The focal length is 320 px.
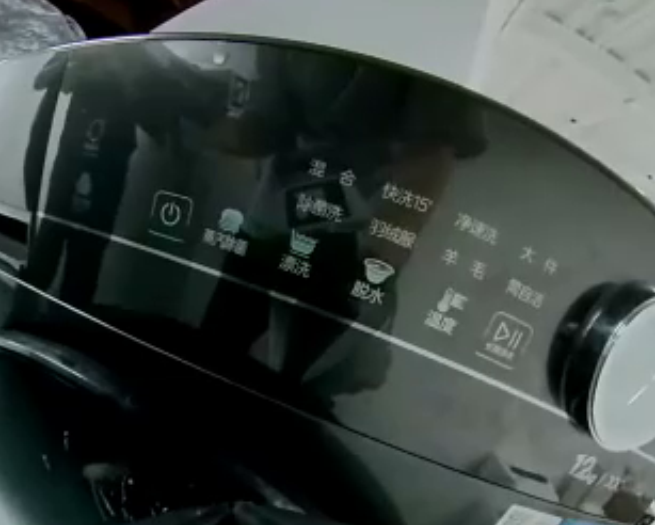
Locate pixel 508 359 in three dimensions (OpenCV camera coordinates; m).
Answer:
(0.065, 0.030, 0.109)

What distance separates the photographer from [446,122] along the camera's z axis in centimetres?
10.6

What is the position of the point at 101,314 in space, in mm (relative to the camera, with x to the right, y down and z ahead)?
(-102, 20, 122)

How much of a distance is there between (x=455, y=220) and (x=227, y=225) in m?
0.07

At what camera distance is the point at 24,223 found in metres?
0.13

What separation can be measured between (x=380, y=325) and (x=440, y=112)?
0.07 metres

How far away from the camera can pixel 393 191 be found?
10.7cm

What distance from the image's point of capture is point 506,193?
10.6cm

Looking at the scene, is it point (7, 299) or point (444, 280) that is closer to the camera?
point (444, 280)

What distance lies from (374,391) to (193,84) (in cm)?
13.1

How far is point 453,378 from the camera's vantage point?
0.362ft

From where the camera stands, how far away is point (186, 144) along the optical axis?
0.370 feet

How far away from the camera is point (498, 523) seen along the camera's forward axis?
114mm

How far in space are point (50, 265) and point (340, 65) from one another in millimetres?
155

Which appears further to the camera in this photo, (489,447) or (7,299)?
(7,299)

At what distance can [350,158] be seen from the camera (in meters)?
0.11

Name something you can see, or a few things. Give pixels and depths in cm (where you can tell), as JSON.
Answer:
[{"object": "washing machine", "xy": [389, 191], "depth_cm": 10.8}, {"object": "round door", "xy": [16, 427]}]
